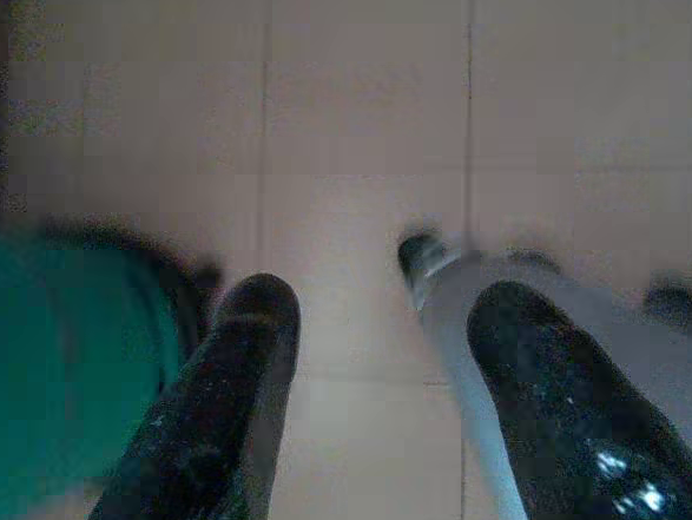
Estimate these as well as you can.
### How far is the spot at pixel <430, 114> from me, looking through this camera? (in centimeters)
~64.0 centimeters

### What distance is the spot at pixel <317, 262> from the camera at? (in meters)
~0.663 meters

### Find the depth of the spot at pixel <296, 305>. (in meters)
~0.100 meters

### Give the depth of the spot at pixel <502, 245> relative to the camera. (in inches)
~24.9 inches

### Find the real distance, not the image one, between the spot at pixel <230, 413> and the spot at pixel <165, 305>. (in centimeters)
~60.8 centimeters

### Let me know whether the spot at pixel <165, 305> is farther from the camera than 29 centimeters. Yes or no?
yes

